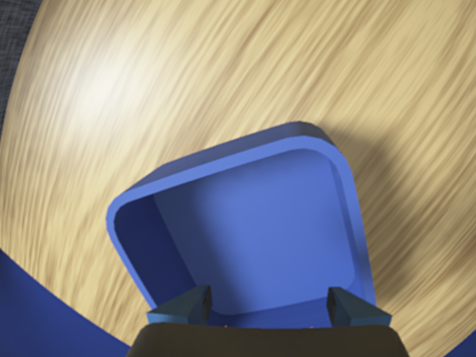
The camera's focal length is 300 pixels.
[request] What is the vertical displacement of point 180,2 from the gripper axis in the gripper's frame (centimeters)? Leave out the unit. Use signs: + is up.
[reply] 20.6
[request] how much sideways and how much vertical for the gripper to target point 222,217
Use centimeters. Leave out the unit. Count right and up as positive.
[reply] [-4.7, 0.1]
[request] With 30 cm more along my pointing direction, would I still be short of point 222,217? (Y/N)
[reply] N
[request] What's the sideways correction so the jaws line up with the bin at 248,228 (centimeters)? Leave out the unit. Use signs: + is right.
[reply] -2.1
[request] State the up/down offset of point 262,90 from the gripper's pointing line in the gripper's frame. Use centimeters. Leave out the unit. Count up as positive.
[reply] 12.1
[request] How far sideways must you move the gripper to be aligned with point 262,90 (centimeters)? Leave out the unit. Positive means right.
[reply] -0.7
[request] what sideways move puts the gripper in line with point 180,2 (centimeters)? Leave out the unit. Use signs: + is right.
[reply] -8.0
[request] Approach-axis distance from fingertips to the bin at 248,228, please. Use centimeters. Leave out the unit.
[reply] 12.9
